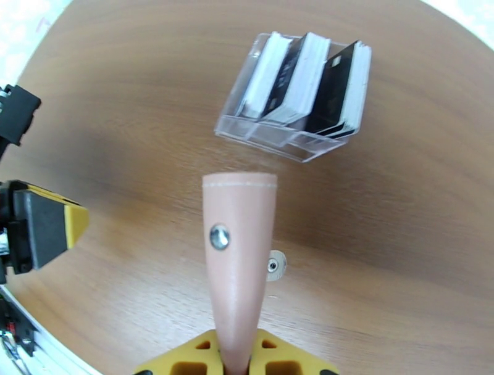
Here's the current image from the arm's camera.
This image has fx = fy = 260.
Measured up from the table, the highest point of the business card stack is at 0.078 m.
